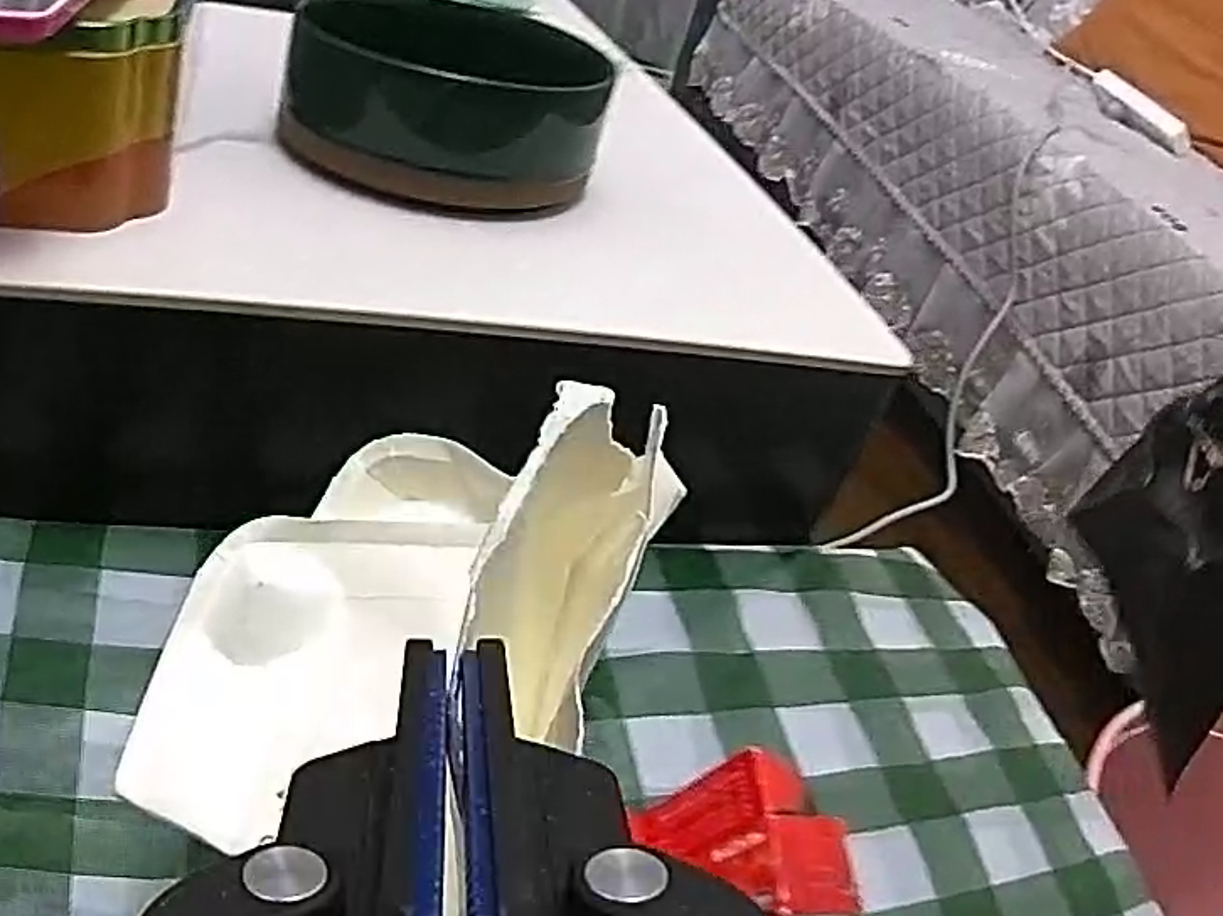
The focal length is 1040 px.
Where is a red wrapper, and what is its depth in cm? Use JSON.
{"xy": [753, 830], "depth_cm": 27.2}
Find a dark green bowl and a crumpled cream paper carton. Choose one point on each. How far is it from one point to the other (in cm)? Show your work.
Dark green bowl: at (450, 98), depth: about 38.4 cm
Crumpled cream paper carton: at (324, 645), depth: about 14.5 cm
Difference in the image plane: about 15.4 cm
Depth difference = 38.4 - 14.5 = 23.9 cm
Total distance = sqrt(difference in the image plane^2 + depth difference^2) = sqrt(15.4^2 + 23.9^2) = 28.4 cm
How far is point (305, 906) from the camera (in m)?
0.075
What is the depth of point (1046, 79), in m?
1.208
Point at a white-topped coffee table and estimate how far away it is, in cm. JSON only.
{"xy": [189, 224], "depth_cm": 36.2}
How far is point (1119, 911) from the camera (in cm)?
29.9
